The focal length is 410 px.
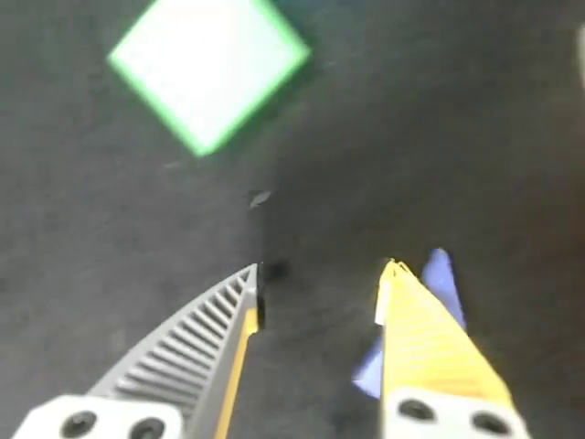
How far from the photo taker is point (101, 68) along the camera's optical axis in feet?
0.39

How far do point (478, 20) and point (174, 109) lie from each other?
83mm

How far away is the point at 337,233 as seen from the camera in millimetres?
125

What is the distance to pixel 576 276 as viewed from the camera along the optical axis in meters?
0.12

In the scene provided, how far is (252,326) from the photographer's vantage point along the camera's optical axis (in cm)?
11.1

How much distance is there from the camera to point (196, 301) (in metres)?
0.10

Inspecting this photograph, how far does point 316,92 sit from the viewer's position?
0.12 m

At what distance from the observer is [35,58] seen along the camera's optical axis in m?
0.12

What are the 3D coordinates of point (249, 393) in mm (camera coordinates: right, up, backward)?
(-11, -60, -141)

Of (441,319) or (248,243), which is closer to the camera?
(441,319)

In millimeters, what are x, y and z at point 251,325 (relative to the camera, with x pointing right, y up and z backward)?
(-8, -29, -110)

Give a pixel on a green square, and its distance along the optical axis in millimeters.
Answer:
[209, 69], 111 millimeters

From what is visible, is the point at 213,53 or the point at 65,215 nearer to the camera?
the point at 213,53

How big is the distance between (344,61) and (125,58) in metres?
0.06

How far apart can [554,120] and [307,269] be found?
0.08 m

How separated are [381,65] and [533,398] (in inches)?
4.45

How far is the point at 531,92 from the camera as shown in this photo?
0.11 metres
